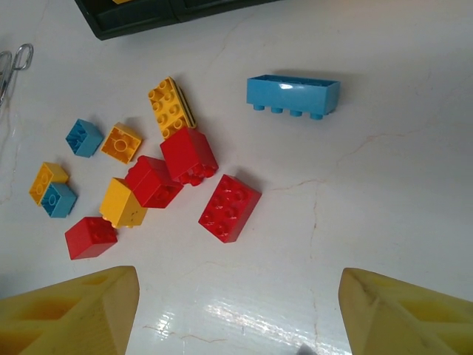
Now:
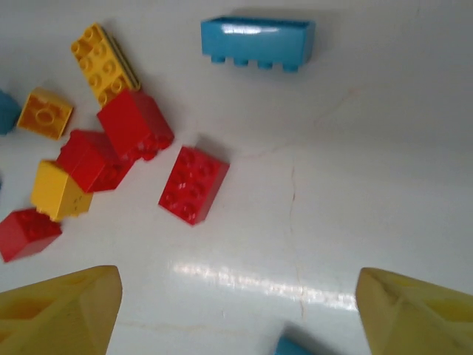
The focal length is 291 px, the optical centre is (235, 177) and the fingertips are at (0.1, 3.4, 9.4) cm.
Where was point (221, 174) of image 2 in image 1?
[253, 201]
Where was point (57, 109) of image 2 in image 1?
[130, 140]
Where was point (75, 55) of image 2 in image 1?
[150, 99]
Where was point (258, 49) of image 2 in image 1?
[290, 101]
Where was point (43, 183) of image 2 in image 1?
[111, 196]
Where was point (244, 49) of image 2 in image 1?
[280, 101]
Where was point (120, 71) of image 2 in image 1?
[182, 113]
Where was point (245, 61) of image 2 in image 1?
[280, 110]
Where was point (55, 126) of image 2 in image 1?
[127, 152]
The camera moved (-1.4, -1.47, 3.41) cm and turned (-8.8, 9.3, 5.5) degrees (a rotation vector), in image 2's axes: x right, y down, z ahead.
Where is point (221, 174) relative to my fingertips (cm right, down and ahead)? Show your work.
In image 1: (253, 201)
Lens distortion: small
With the camera's turn undone = (253, 201) rotated by (8.8, -9.3, -5.5) degrees = (206, 157)
Disparity in y = 157 - 174 = -17 px
Pixels from centre = 157 - 177 = -20 px
Depth = (focal length * move down - pixels from centre * move ahead) / disparity = (291 * (-1.47) - (-20) * 3.41) / (-17) = (-427.77 - (-68.2)) / (-17) = -359.57 / (-17) = 21.2 cm
Right of the camera = (x - centre x) * depth / focal length = (221 - 235) * 21.2 / 291 = -1.0 cm
Down from the camera = (y - centre y) * depth / focal length = (174 - 177) * 21.2 / 291 = -0.2 cm
From the fingertips = (right, down, depth) - fingertips = (-1.0, -0.2, 21.2) - (0.1, 3.4, 9.4) = (-1.1, -3.6, 11.8) cm
Between the fingers? no
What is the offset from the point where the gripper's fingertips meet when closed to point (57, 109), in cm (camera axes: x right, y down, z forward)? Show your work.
In image 1: (130, 140)
Lens distortion: small
With the camera's turn undone = (130, 140) rotated by (8.8, -9.3, -5.5) degrees = (63, 102)
Disparity in y = 102 - 109 = -7 px, too small to triangulate
Estimated depth: about 24.5 cm
Right of the camera = (x - centre x) * depth / focal length = (57 - 235) * 24.5 / 291 = -15.0 cm
Down from the camera = (y - centre y) * depth / focal length = (109 - 177) * 24.5 / 291 = -5.7 cm
From the fingertips = (right, down, depth) - fingertips = (-15.0, -5.7, 24.5) - (0.1, 3.4, 9.4) = (-15.1, -9.1, 15.1) cm
Between the fingers? no
